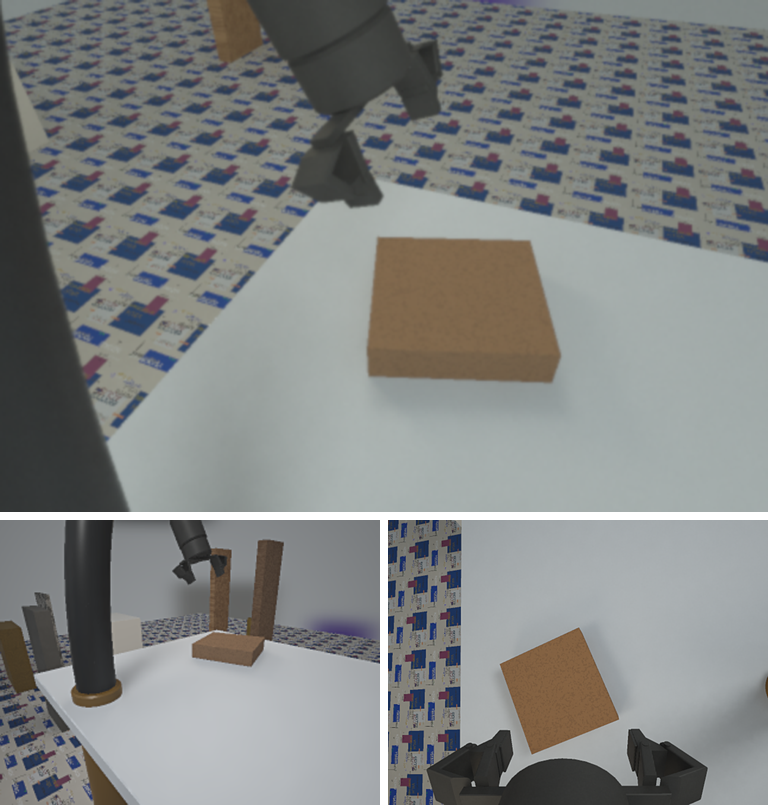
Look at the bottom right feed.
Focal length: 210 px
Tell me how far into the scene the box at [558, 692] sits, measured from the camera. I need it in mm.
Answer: From the look of it, the box at [558, 692] is 342 millimetres from the camera.
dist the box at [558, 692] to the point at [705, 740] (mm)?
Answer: The distance from the box at [558, 692] to the point at [705, 740] is 252 millimetres.
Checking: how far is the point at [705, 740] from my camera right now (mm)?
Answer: From the look of it, the point at [705, 740] is 334 millimetres from the camera.
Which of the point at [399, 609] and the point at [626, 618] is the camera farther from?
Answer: Depth comparison of the point at [399, 609] and the point at [626, 618]: the farther is the point at [399, 609].
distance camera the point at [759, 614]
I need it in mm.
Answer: The camera is separated from the point at [759, 614] by 340 millimetres.
